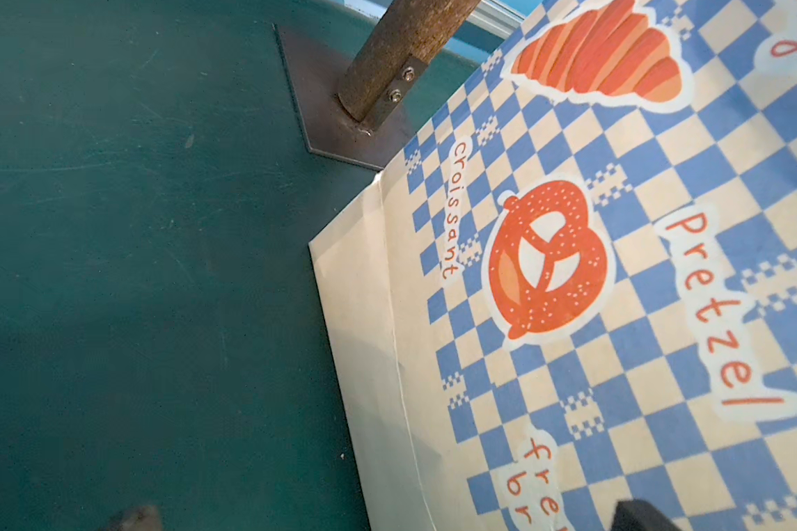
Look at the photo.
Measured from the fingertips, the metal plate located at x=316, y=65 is 378 millimeters away.
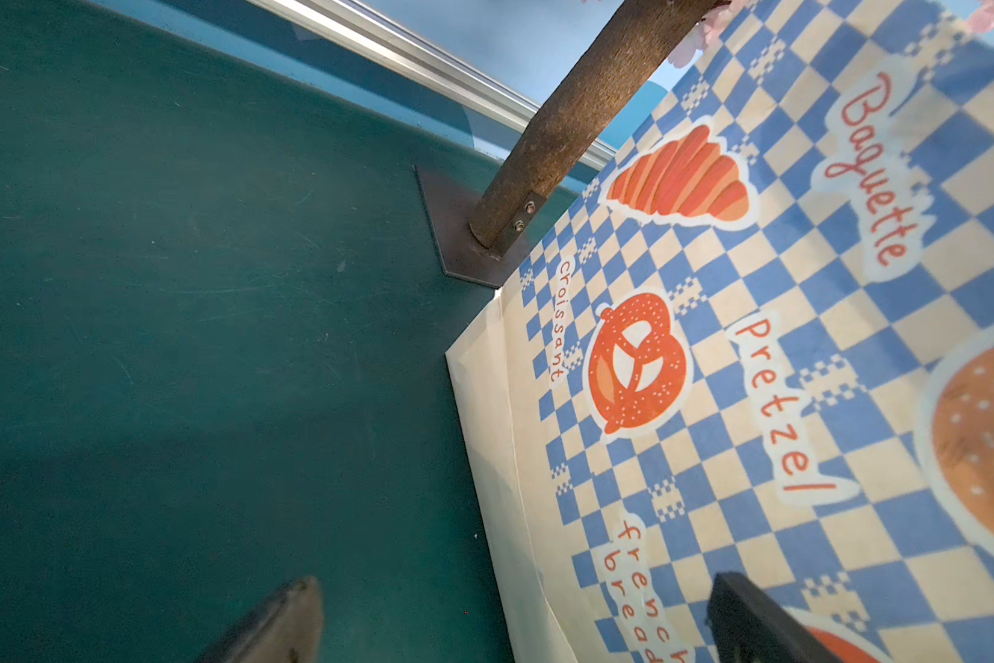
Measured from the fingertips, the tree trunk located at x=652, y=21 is 341 millimeters away.
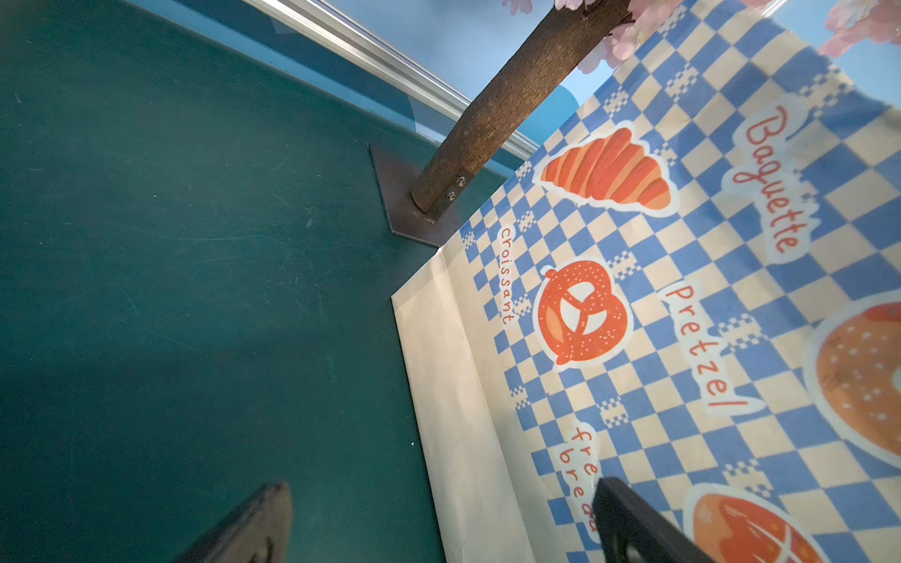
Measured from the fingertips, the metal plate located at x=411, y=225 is 305 millimeters away.
